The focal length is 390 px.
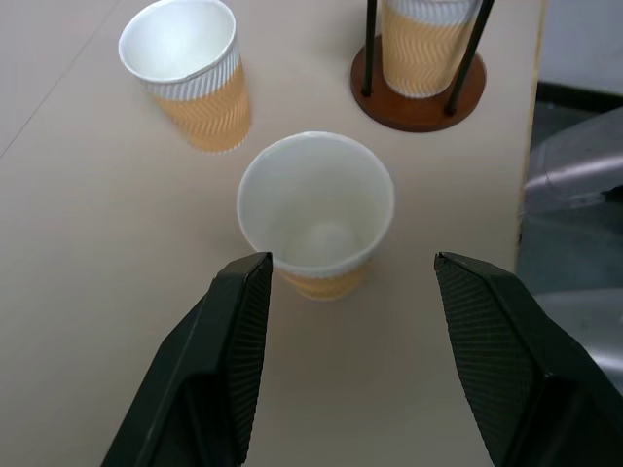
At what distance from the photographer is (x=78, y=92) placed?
1.122 ft

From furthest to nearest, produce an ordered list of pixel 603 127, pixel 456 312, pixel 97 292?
pixel 603 127, pixel 97 292, pixel 456 312

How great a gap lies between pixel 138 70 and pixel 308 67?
0.14m

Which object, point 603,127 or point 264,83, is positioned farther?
point 603,127

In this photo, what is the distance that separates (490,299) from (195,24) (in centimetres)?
27.5

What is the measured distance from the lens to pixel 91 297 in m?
0.27

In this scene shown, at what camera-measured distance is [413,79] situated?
0.28 m

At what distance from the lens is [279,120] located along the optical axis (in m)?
0.31

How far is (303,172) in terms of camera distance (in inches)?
8.66

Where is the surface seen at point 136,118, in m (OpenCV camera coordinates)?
(-0.149, -0.100, 0.324)

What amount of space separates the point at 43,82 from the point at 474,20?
36.9 centimetres

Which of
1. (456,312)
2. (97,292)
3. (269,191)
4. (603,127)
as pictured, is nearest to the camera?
(456,312)

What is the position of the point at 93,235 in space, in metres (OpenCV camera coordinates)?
(-0.165, 0.001, 0.289)

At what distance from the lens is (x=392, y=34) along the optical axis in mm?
255

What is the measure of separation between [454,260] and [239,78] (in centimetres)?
21.9

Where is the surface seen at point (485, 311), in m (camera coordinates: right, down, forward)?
(0.035, 0.015, 0.076)

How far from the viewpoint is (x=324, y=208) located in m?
0.25

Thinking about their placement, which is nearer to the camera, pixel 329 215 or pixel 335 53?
pixel 329 215

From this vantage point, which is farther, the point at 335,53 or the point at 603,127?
the point at 603,127

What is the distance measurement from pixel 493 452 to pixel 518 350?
2.4 centimetres

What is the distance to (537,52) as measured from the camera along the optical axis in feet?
1.05

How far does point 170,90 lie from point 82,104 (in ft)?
0.51

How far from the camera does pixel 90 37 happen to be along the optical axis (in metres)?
0.37
